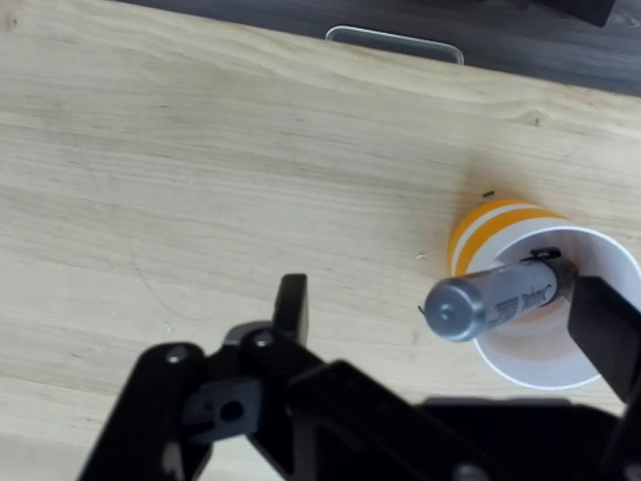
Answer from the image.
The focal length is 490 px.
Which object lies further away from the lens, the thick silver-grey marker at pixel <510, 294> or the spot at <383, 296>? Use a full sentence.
Of the thick silver-grey marker at pixel <510, 294> and the spot at <383, 296>, the more remote from the camera is the spot at <383, 296>.

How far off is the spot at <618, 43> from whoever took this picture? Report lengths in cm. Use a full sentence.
The spot at <618, 43> appears at a camera distance of 103.8 cm.

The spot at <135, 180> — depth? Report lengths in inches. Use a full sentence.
In this image, the depth of the spot at <135, 180> is roughly 11.3 in.

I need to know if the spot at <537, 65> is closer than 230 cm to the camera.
yes

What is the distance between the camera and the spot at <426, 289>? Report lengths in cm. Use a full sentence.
The spot at <426, 289> has a depth from the camera of 28.7 cm.

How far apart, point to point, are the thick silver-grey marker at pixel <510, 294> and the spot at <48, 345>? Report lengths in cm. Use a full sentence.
The estimated distance from the spot at <48, 345> to the thick silver-grey marker at pixel <510, 294> is 28.5 cm.

